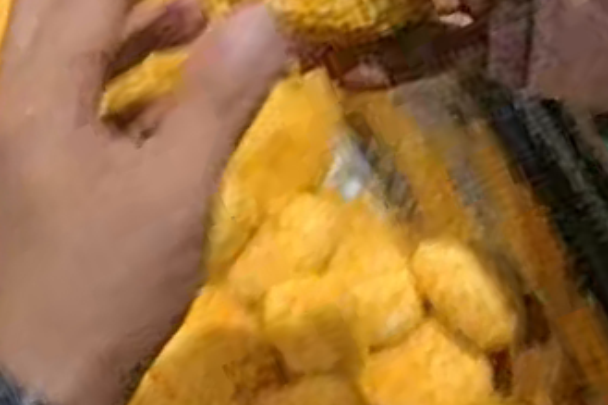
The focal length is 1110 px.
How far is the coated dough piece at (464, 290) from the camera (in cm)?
55.4
